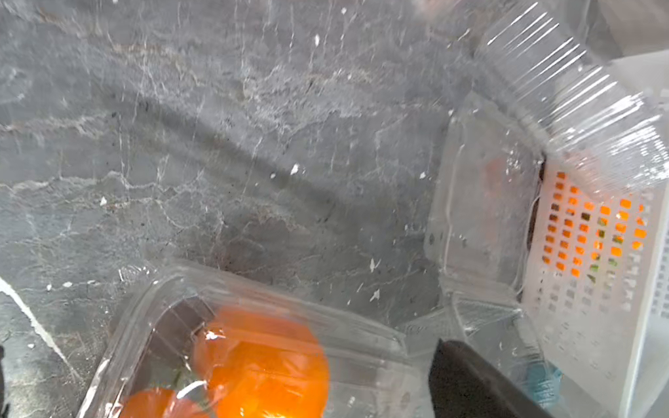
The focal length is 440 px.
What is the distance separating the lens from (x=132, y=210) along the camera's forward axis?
0.594ft

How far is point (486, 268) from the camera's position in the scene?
1.599ft

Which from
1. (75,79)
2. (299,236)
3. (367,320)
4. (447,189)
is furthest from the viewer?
(447,189)

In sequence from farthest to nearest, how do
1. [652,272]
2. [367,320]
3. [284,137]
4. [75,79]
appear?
1. [652,272]
2. [367,320]
3. [284,137]
4. [75,79]

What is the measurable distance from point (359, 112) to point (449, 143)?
4.67 inches

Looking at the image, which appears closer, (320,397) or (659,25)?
(320,397)

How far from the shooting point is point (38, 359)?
167mm

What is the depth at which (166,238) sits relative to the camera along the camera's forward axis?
0.651ft

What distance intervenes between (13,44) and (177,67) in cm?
6.8

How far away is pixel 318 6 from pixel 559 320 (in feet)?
1.386

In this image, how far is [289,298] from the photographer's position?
0.277m

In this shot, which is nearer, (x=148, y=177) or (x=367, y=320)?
(x=148, y=177)

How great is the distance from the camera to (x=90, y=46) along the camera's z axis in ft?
0.482

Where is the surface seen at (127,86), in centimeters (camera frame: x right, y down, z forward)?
(-8.4, -4.6, 16.3)

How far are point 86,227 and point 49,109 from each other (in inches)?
1.92

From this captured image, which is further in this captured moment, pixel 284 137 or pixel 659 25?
pixel 659 25

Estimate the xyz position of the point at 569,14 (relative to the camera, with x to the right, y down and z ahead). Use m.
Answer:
(0.237, -0.193, 0.506)

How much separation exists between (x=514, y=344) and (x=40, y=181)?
558 mm

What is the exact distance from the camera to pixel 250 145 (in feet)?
0.732

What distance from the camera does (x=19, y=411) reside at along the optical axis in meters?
0.166

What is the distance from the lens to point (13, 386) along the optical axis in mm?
162

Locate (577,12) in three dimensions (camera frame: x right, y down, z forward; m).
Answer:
(0.251, -0.200, 0.521)

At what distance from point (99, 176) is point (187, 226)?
5.2 centimetres
